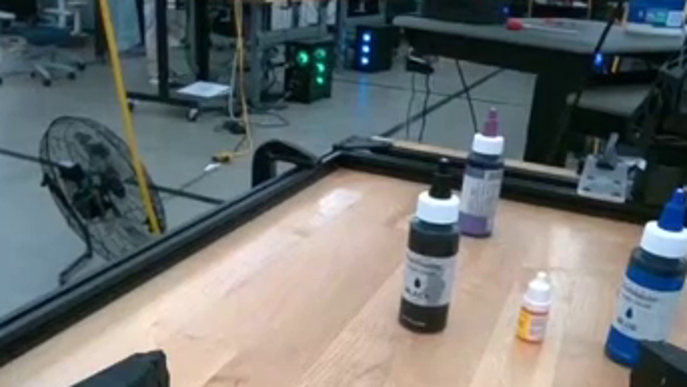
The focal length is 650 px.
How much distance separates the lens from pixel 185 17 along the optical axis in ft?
14.31

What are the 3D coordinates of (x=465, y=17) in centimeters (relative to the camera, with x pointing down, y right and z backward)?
(-32.6, 22.8, -124.2)

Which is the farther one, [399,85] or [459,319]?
[399,85]

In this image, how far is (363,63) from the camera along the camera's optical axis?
15.741 feet

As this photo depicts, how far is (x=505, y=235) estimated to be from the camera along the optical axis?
629 millimetres

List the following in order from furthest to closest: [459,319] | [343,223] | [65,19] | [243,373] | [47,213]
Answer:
[65,19] → [47,213] → [343,223] → [459,319] → [243,373]

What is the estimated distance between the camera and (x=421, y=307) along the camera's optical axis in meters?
0.45

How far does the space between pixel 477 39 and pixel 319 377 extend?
2.792 ft

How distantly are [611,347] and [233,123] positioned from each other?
11.514 ft

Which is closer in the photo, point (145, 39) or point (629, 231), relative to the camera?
point (629, 231)

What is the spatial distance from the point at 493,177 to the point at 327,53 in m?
3.67

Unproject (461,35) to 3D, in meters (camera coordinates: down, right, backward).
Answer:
(-0.266, 0.200, -1.128)

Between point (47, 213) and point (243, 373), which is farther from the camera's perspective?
point (47, 213)

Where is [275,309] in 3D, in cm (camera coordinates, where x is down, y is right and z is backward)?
(8.4, -4.9, -46.0)

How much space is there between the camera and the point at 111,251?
2085 millimetres

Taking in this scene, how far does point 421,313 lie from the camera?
44.6 centimetres

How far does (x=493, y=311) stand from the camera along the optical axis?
0.48 m

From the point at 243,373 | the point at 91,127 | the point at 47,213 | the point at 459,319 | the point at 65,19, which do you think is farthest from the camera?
the point at 65,19

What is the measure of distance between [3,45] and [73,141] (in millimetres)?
3133

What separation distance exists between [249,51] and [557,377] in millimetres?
3824

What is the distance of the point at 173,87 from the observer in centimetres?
425.1

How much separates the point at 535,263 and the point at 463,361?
187 millimetres

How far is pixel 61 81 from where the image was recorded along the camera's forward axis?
4.41 metres
